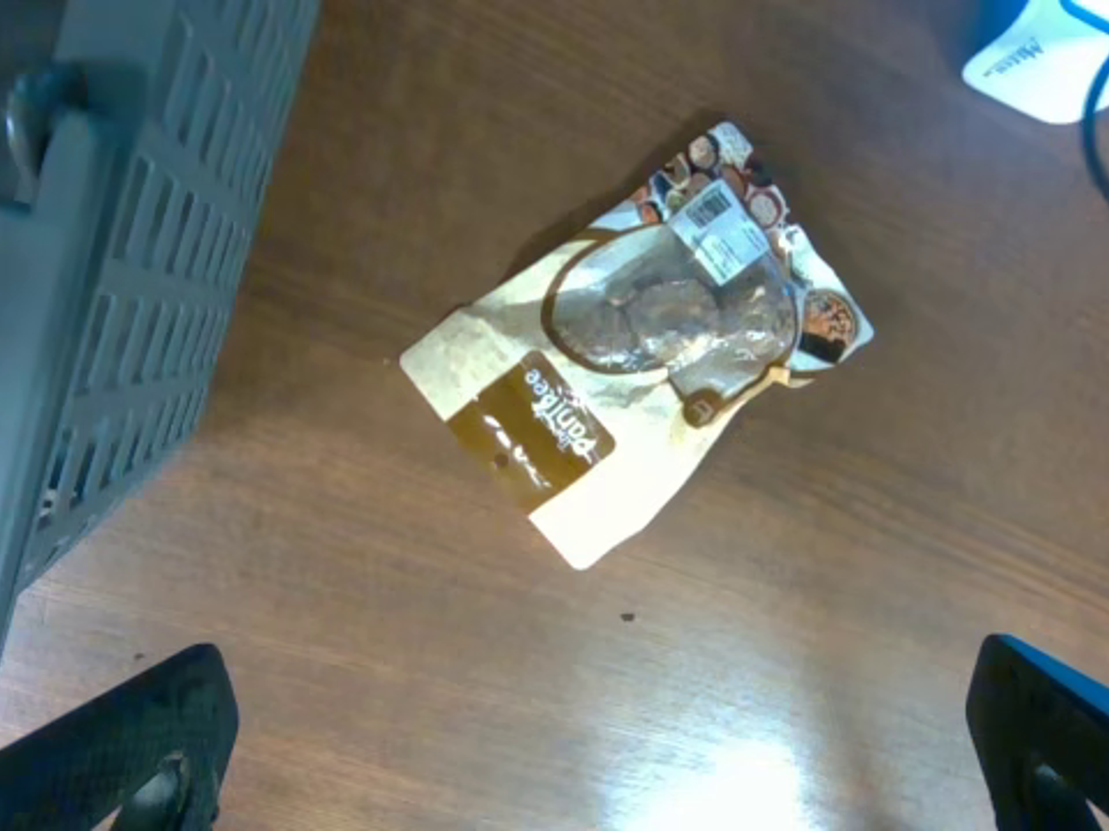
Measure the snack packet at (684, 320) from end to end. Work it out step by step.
Real span ≈ 22.2 cm
Edge pixels: (487, 464), (803, 235)
Span in pixels = √((803 − 487)² + (464 − 235)²) = 390 px
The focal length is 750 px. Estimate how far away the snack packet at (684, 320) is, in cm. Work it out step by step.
Distance from the camera = focal length × real span / span in pixels = 750 × 22.2 / 390 = 42.7 cm
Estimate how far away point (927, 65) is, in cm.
46.1
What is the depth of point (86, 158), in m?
0.15
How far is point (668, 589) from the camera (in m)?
0.46
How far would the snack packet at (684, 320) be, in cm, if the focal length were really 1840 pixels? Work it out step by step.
Distance from the camera = focal length × real span / span in pixels = 1840 × 22.2 / 390 = 104.7 cm
